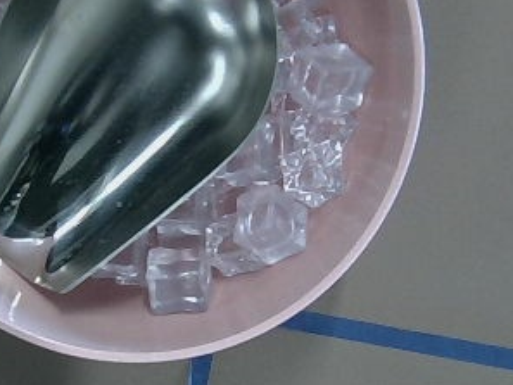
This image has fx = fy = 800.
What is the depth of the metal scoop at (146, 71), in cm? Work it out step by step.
Physical size: about 9.7 cm
Opposite edges: (10, 2), (253, 125)
Apparent size = sqrt((253 - 10)^2 + (125 - 2)^2) = 272 px
Distance from the camera = focal length * physical size / apparent size = 800 * 9.7 / 272 = 28.5 cm
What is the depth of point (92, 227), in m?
0.30
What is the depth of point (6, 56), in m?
0.29
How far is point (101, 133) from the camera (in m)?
0.29
